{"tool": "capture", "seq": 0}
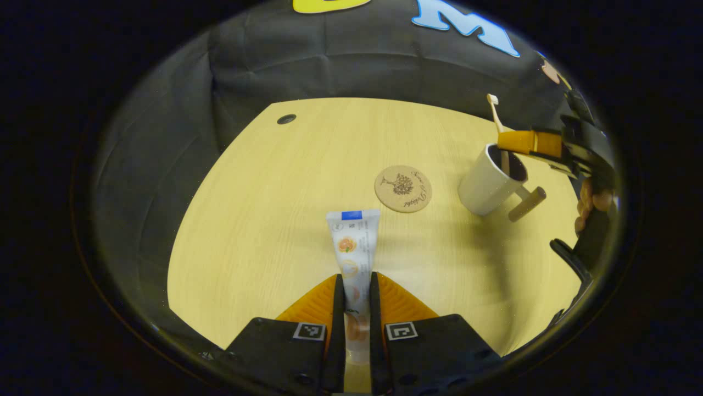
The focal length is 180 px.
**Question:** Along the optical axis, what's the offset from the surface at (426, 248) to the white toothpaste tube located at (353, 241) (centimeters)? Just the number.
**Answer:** -14.1

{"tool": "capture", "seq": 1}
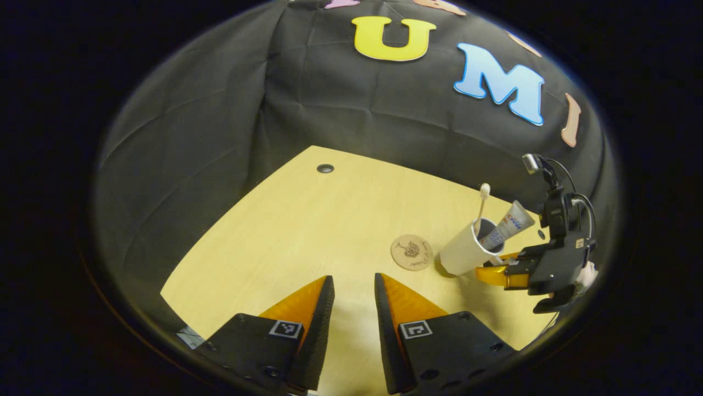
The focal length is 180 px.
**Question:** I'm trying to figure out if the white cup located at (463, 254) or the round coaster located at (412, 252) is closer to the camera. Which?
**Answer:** white cup

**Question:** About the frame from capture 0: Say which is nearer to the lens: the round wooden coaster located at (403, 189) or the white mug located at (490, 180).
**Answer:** white mug

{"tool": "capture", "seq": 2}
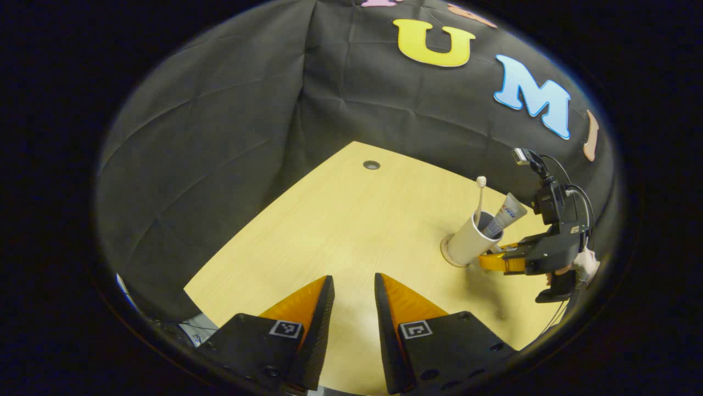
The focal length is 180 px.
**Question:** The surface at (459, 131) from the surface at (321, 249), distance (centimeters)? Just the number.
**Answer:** 71.7

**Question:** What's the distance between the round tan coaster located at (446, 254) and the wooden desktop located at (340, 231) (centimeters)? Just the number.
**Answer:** 25.9

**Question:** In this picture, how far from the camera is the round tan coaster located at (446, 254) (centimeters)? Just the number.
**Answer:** 35.5

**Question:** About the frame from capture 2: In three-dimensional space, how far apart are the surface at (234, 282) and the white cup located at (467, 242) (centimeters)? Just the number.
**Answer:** 48.9

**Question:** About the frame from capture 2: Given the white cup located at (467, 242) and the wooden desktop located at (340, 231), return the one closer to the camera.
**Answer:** white cup

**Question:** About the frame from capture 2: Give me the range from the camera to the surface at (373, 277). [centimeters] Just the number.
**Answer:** 30.8

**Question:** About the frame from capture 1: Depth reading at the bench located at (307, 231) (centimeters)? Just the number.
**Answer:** 39.8

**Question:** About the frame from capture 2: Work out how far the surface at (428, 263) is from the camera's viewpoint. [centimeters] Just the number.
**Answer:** 33.8

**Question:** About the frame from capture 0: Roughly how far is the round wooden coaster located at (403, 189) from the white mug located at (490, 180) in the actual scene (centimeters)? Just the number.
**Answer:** 16.7

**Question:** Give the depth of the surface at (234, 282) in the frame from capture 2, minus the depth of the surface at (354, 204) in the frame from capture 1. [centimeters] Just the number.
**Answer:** -22.5

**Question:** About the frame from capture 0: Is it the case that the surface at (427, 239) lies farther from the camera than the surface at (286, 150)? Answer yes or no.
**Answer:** No

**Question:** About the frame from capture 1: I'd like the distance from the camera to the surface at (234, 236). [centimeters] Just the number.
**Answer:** 35.5

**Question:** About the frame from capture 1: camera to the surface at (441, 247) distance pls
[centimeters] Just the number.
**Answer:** 38.5

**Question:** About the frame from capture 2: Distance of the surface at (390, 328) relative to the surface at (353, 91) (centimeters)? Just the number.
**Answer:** 93.1

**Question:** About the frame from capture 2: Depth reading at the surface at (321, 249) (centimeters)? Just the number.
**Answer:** 35.4

